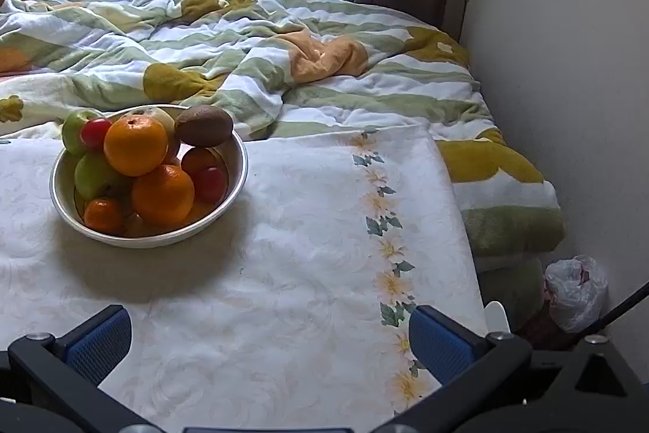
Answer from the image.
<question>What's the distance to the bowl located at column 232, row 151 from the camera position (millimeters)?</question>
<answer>around 425 millimeters</answer>
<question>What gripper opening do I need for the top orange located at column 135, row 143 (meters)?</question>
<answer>around 0.054 meters</answer>
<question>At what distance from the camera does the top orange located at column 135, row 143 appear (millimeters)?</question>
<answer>around 343 millimeters</answer>
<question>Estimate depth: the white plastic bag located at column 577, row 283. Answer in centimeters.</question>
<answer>around 65.6 centimeters</answer>
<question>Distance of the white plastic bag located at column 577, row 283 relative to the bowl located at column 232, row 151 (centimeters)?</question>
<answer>around 68.6 centimeters</answer>
